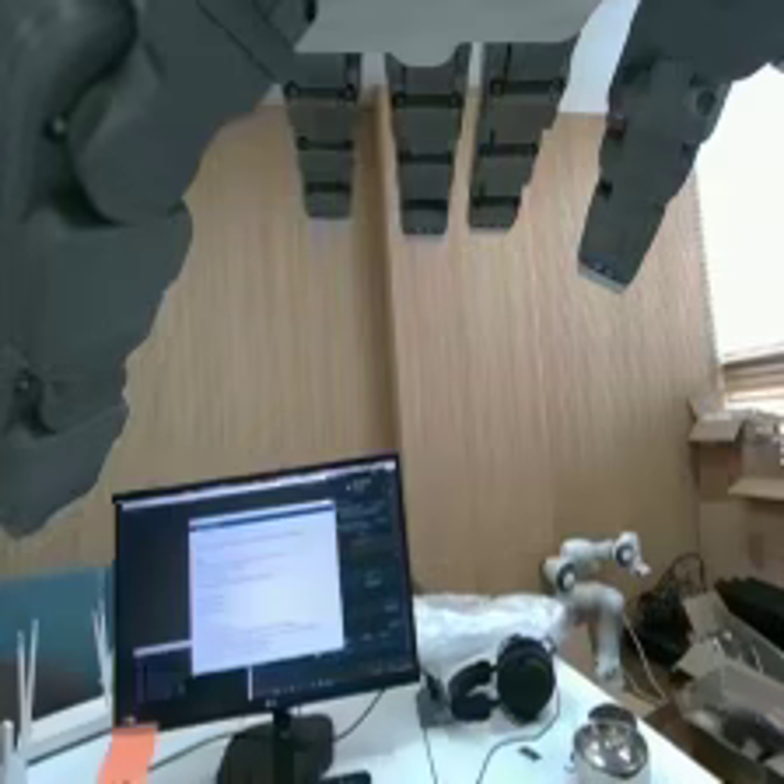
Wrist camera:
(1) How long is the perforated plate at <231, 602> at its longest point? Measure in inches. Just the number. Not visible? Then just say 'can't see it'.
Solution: can't see it
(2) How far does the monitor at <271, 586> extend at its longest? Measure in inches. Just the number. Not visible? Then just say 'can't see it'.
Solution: 20.9
